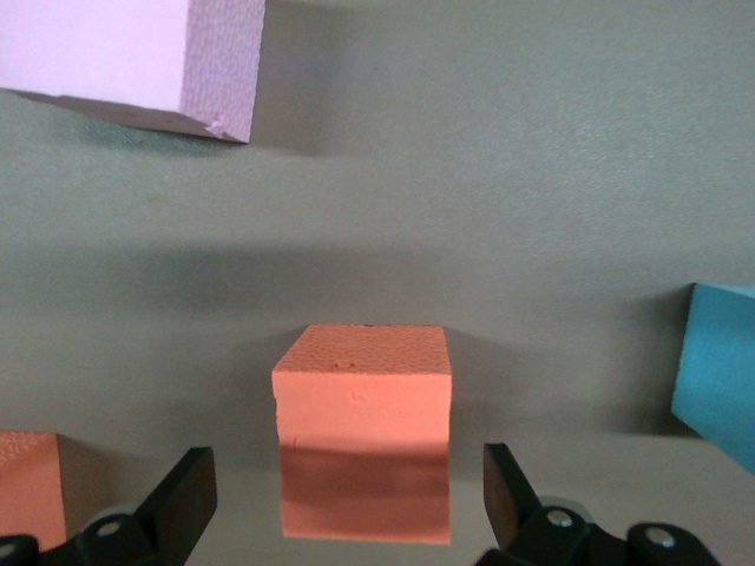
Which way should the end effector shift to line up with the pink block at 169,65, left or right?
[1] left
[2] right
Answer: 1
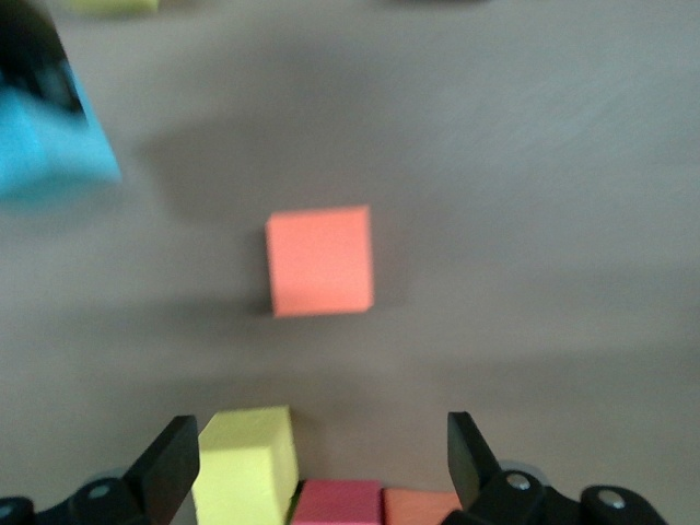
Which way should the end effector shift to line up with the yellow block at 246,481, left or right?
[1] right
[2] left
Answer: 2
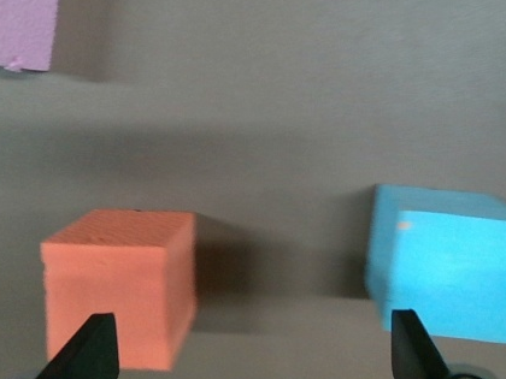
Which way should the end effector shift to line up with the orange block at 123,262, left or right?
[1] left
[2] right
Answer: 1
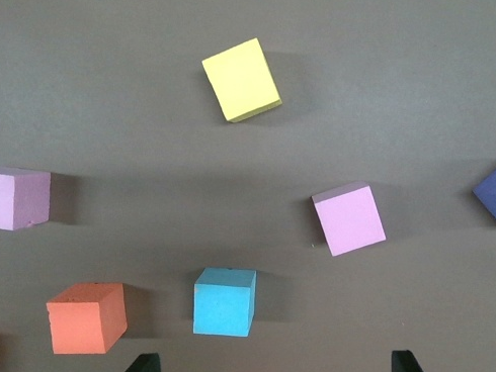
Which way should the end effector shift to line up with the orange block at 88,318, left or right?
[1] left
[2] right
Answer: 1
